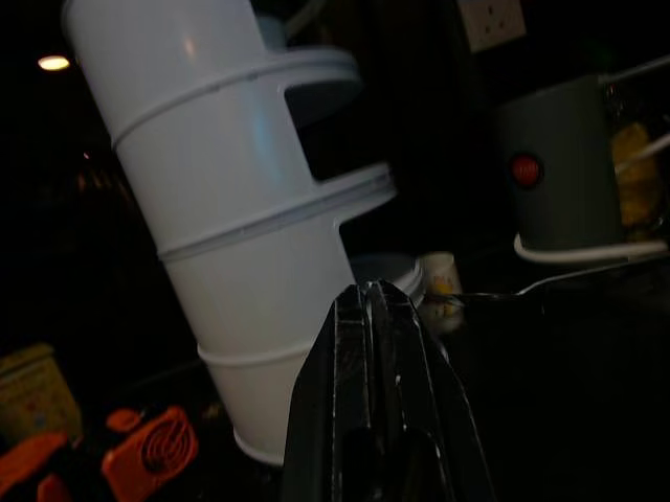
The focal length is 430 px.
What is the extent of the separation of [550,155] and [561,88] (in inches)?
2.82

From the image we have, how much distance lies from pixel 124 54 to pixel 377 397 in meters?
0.331

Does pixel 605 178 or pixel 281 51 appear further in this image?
pixel 605 178

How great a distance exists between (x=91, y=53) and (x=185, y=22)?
85 mm

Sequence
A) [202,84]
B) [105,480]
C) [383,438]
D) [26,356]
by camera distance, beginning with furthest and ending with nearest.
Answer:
[26,356] → [105,480] → [202,84] → [383,438]

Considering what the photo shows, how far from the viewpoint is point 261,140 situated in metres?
0.310

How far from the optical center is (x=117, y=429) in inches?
16.23

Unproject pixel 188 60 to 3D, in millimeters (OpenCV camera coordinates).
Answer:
(-106, -132, 300)

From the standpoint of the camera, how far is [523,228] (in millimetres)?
537

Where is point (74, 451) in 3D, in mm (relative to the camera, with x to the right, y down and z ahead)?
(-244, 189, 391)

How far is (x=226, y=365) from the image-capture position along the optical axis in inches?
14.12

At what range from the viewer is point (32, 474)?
0.358 metres

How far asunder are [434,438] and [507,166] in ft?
1.674

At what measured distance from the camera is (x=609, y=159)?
49.7cm

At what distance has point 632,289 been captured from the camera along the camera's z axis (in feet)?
1.594

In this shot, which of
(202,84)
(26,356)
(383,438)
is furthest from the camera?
(26,356)

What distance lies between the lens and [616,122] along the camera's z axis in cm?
56.5

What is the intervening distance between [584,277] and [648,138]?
228mm

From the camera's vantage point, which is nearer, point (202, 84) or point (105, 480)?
point (202, 84)

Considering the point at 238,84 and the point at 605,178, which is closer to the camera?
the point at 238,84

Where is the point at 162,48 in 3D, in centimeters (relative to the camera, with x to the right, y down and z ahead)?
(-12.4, -14.0, 30.0)

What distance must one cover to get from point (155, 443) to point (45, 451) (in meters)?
0.091

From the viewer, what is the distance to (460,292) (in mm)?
524
